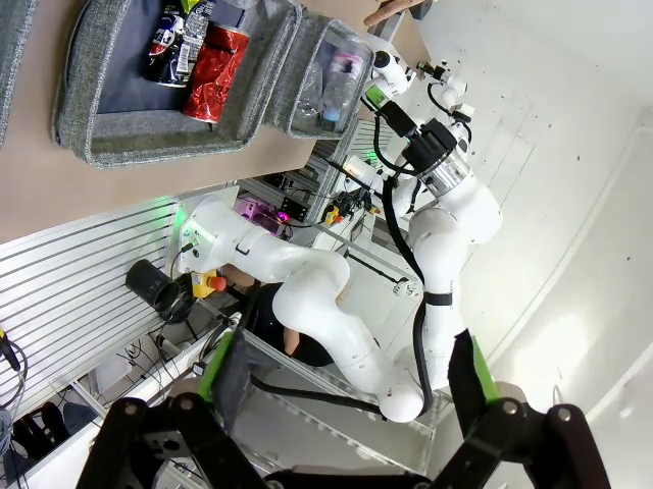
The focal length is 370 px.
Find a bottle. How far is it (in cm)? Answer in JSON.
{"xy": [345, 70], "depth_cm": 77.4}
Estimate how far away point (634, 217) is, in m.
2.25
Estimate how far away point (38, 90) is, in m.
0.24
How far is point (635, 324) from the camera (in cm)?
176.4
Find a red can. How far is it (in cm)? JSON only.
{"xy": [220, 55], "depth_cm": 39.8}
